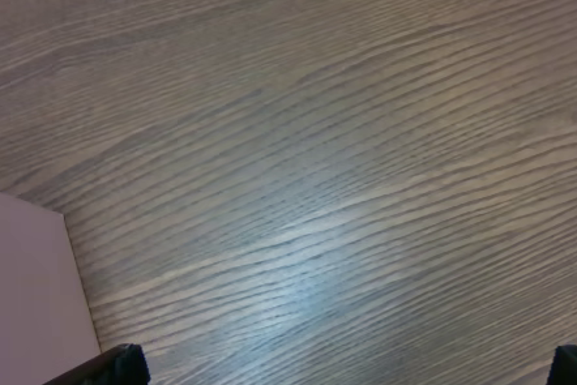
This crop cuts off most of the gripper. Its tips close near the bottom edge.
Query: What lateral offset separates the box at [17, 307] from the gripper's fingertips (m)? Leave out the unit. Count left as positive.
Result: 0.186
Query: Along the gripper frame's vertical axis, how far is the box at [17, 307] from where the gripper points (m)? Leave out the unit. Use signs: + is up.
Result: -0.077
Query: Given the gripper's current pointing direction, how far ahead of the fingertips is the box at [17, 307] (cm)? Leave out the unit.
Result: 12.4
